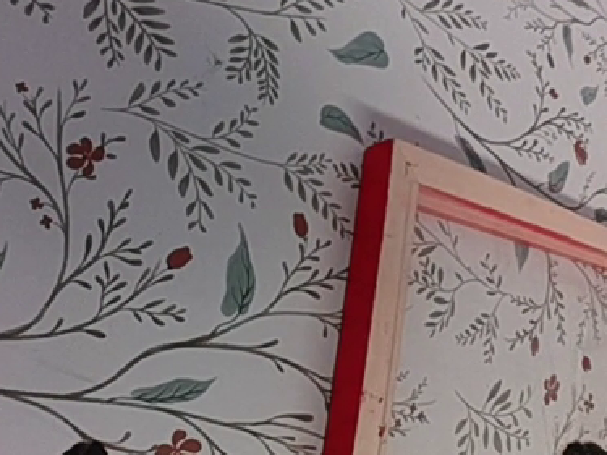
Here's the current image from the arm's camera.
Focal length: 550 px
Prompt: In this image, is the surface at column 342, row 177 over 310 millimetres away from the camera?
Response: No

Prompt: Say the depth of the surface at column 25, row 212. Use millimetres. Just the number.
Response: 164

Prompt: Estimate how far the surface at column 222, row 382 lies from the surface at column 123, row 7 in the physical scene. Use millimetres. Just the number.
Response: 142

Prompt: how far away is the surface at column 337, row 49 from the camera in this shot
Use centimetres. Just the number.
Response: 23.2

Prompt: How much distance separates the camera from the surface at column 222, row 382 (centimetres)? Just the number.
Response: 19.1

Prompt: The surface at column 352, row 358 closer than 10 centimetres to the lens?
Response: No

